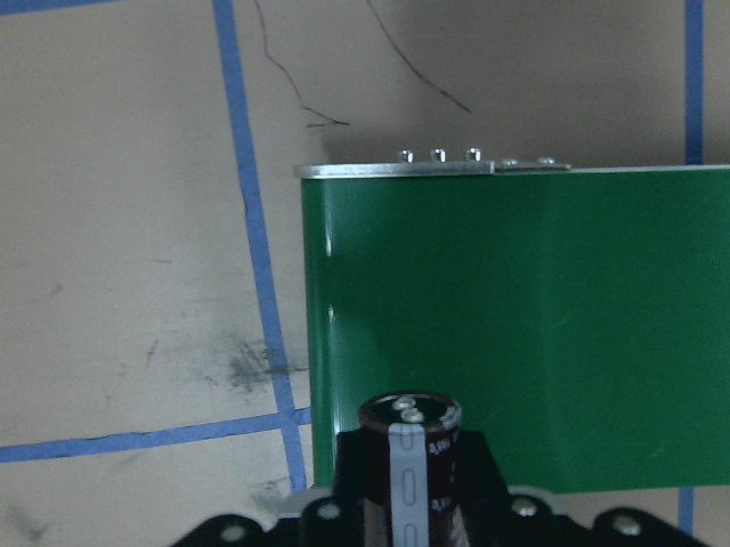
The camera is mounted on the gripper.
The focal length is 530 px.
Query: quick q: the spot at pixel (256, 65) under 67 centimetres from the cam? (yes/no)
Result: Yes.
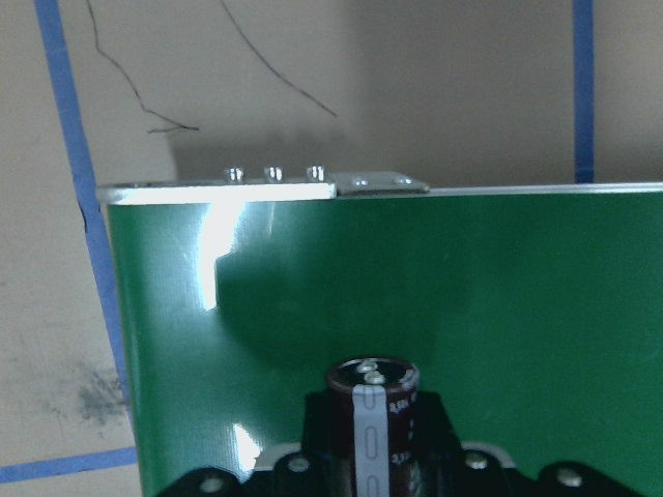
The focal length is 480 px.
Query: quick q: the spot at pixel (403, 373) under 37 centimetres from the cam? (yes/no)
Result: Yes.
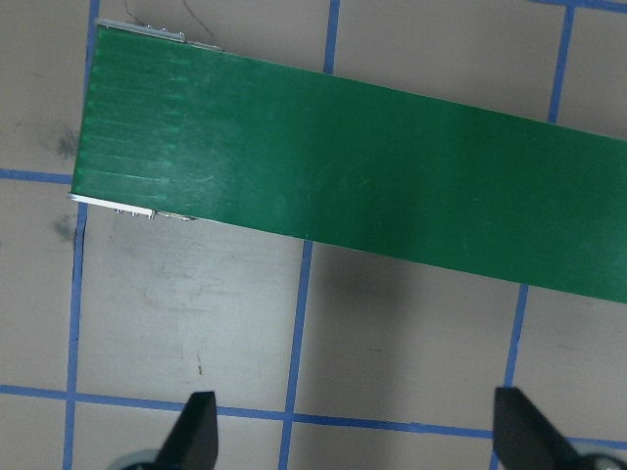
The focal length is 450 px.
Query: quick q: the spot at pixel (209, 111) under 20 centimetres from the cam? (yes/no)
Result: No.
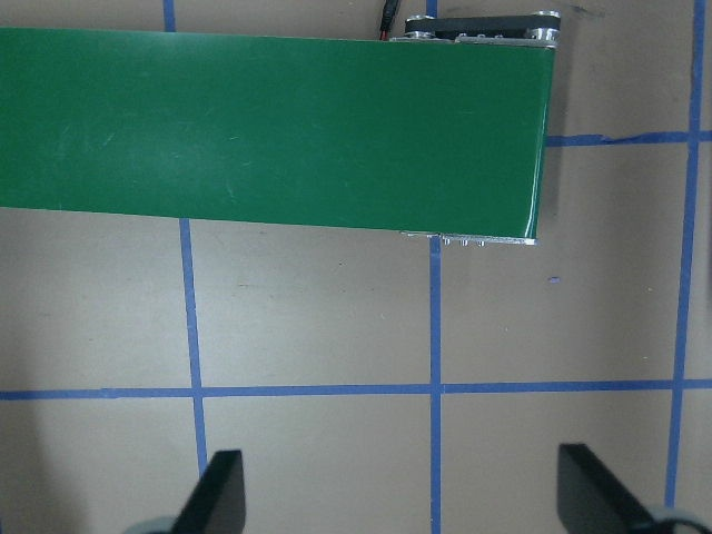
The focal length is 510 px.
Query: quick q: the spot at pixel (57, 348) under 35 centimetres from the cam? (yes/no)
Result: No.
